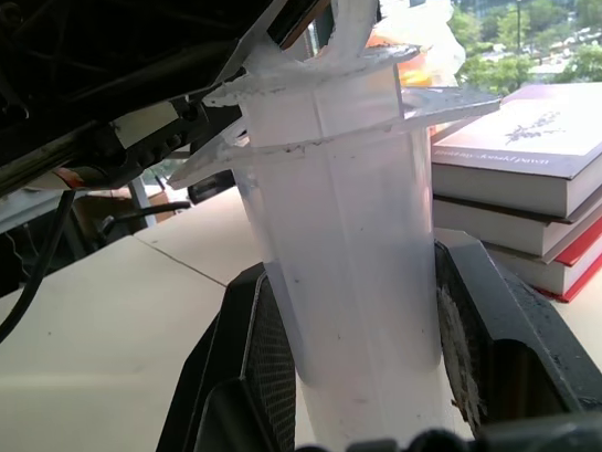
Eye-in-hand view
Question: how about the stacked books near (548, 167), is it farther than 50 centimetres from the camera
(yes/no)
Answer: No.

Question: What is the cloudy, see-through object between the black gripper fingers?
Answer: A plastic syringe-like tube

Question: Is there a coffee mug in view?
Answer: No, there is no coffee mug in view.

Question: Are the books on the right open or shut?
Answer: Shut

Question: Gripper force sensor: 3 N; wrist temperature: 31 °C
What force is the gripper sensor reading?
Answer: The gripper force sensor reads 3 N.

